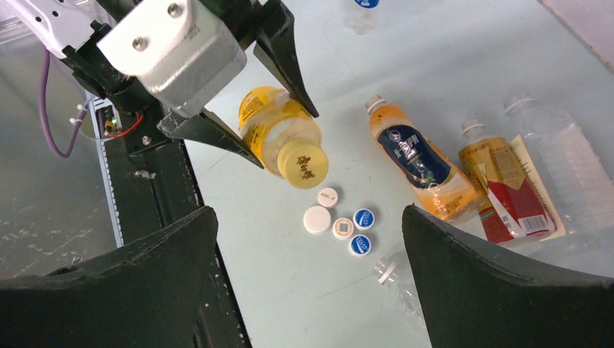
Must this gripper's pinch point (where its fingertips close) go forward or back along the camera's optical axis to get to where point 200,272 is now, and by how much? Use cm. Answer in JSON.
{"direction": "back", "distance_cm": 2.3}

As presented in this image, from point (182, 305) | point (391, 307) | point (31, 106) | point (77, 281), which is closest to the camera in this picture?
point (77, 281)

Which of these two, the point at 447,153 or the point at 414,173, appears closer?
the point at 414,173

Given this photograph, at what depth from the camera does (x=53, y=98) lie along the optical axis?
546 millimetres

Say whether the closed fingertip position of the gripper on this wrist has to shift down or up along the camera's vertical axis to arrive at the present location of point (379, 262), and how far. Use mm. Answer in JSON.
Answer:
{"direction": "down", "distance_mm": 96}

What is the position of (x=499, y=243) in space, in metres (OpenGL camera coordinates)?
(0.240, -0.087, -0.392)

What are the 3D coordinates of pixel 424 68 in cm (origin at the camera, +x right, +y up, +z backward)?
(20.0, 18.4, -54.0)

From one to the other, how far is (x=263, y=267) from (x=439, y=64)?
0.45 metres

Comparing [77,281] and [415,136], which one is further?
[415,136]

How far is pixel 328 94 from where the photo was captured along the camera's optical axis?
1.729 feet

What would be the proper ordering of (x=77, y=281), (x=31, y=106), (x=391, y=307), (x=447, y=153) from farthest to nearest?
(x=31, y=106) > (x=447, y=153) > (x=391, y=307) > (x=77, y=281)

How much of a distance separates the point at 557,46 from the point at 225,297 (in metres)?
0.69

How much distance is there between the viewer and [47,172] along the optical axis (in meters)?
0.49

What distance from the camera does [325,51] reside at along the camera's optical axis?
0.56 metres

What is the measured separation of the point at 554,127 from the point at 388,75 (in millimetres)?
253

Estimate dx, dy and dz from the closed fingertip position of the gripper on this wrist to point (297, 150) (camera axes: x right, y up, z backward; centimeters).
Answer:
(-0.6, 3.2, -3.9)

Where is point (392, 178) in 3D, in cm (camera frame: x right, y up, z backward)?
(12.4, -0.6, -46.8)

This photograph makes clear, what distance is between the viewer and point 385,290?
0.41 meters

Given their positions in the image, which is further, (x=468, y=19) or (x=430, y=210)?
(x=468, y=19)

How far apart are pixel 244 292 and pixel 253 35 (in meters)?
0.34

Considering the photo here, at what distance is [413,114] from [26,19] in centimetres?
52.2

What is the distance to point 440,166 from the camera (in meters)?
0.41

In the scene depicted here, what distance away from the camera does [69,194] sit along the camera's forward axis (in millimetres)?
476

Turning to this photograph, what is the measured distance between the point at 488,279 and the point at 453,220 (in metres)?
0.36

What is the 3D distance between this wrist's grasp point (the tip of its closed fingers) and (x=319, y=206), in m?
0.30

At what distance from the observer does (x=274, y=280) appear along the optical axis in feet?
1.39

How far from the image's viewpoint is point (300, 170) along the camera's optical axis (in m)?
0.19
